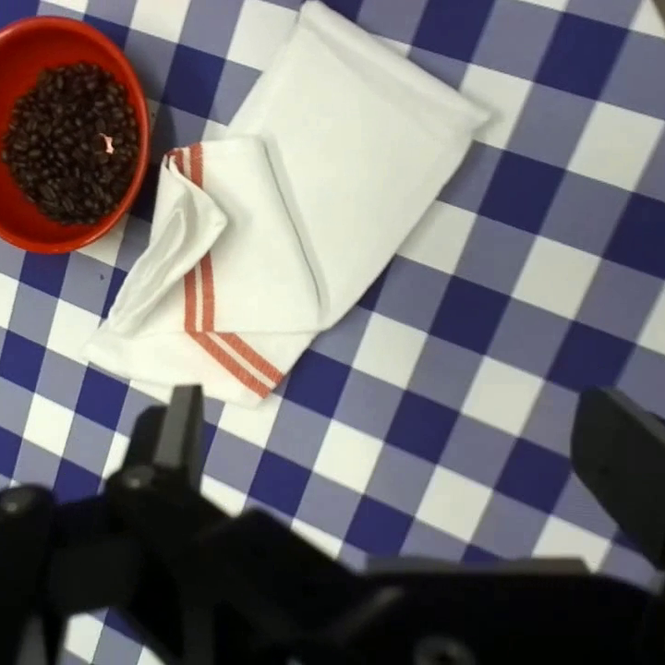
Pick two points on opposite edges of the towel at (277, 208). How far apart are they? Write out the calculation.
Physical size ~ 30.6 cm
Edges: (148, 384), (394, 50)
Apparent size = sqrt((394 - 148)**2 + (384 - 50)**2) = 415 px
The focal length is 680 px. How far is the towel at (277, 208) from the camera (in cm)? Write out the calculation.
Depth = focal length * physical size / apparent size = 680 * 30.6 / 415 = 50.1 cm
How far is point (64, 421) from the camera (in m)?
0.576
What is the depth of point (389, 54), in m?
0.450
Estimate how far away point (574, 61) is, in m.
0.422
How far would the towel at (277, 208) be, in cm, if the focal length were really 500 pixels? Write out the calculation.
Depth = focal length * physical size / apparent size = 500 * 30.6 / 415 = 36.9 cm
